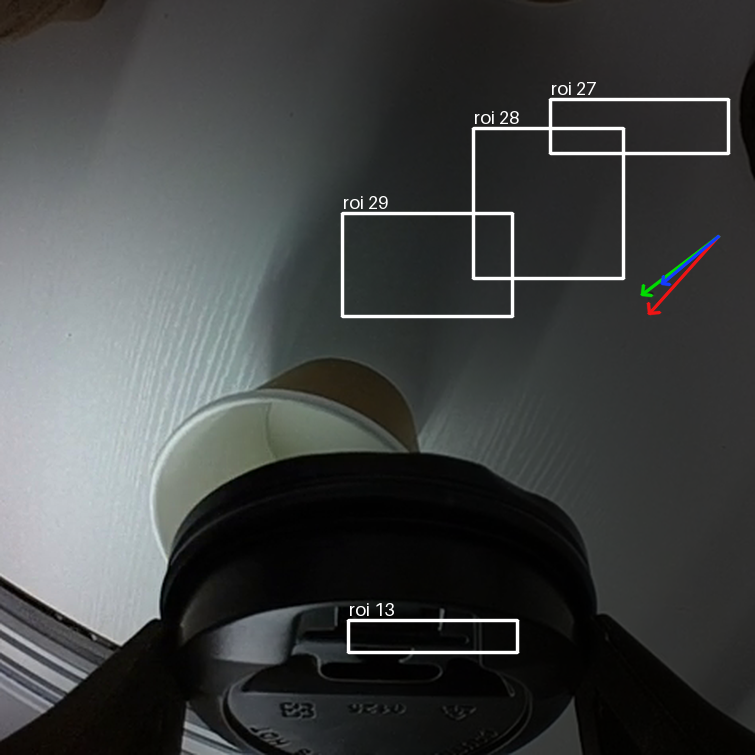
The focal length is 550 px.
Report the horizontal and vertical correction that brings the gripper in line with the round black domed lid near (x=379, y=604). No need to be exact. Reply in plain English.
Aligning the claw with the round black domed lid near (x=379, y=604) in the tool frame takes 0 mm to the left and 28 mm up.
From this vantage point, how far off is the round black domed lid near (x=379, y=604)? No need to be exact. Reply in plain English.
From where the picture was taken, the round black domed lid near (x=379, y=604) is about 71 mm away.
